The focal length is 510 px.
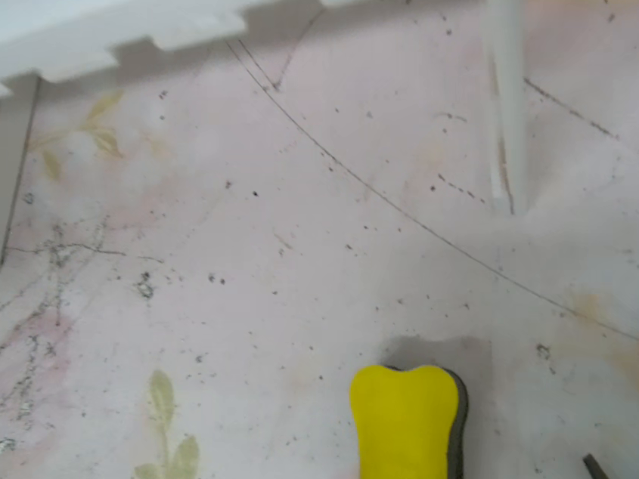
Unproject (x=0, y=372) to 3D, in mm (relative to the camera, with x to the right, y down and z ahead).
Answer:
(-174, 67, 275)

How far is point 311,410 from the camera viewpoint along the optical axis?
0.202 meters

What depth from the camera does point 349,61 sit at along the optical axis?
0.237 m

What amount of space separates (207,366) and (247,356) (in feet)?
0.067

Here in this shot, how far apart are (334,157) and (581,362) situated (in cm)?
12.3

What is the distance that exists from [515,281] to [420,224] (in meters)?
0.041

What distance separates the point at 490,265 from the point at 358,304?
53 mm

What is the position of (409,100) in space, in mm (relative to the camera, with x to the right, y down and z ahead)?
(39, -56, 220)

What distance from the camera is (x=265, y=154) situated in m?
0.243

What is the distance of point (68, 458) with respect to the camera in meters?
0.242

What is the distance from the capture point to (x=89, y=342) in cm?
25.5

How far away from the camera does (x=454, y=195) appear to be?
20.2 centimetres

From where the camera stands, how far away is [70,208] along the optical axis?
0.286 metres

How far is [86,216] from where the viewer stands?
28.0 cm

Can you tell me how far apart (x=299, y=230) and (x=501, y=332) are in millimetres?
92

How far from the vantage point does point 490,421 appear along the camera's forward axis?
0.178 meters

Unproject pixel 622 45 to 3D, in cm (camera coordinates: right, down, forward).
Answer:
(11.4, -6.8, 19.1)

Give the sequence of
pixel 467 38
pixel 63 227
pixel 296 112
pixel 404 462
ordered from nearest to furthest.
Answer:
pixel 404 462
pixel 467 38
pixel 296 112
pixel 63 227

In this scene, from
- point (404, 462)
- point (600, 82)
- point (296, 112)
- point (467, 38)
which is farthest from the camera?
point (296, 112)

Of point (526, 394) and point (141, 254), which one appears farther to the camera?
point (141, 254)

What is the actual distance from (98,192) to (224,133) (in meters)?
0.083

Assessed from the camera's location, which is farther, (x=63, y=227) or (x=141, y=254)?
(x=63, y=227)
